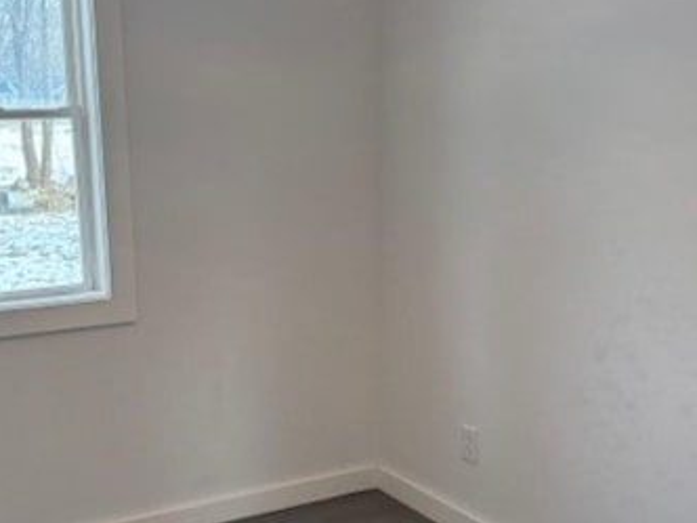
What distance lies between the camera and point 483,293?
3.06 metres

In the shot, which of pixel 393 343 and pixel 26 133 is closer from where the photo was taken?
pixel 26 133

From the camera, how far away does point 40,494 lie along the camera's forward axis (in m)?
2.94

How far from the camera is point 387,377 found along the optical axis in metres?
3.59

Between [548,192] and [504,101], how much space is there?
0.34m

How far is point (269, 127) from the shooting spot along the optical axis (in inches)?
128

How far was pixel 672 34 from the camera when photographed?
7.80 feet

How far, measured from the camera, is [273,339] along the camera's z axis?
3350 mm

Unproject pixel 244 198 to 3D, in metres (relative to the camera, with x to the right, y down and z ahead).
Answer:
(-0.37, -0.22, 3.22)

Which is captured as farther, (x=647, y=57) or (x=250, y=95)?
(x=250, y=95)

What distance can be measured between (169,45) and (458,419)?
5.28ft

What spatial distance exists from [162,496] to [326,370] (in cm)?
78

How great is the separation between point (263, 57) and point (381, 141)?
0.56 metres

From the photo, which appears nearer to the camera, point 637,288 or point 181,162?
point 637,288

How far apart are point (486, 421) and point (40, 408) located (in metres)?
1.49

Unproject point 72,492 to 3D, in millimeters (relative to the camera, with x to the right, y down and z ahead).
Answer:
(-938, 785, 3001)

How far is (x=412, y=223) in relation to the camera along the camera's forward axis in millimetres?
3361

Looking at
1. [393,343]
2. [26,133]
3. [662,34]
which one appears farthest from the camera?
[393,343]

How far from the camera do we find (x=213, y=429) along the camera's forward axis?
10.7 feet

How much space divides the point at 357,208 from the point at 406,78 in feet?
1.64

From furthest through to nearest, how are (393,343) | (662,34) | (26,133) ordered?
(393,343)
(26,133)
(662,34)

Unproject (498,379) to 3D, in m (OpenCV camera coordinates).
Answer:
(0.49, 0.39, 3.04)

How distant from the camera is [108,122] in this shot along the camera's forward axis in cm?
292
